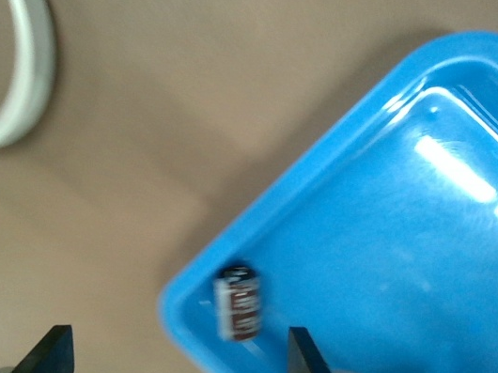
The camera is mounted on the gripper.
1. What's the depth of the tray located at column 388, row 261 in this frame?
Options: 9.4 in | 19.2 in
9.4 in
2. Given the gripper's current pointing direction, how far ahead of the fingertips is the small dark electrolytic capacitor located at column 241, row 303?
Options: 3.5 in | 5.7 in
3.5 in
3. In the gripper's own frame, what is the left/right and up/down move toward the tray located at column 388, row 261?
Options: 5.2 in to the left, then 0.8 in up | 5.2 in to the right, then 0.8 in up | 5.2 in to the left, then 0.8 in down | 5.2 in to the right, then 0.8 in down
5.2 in to the right, then 0.8 in up
4. left or right of the gripper, the small dark electrolytic capacitor located at column 241, row 303?
Options: left | right
right
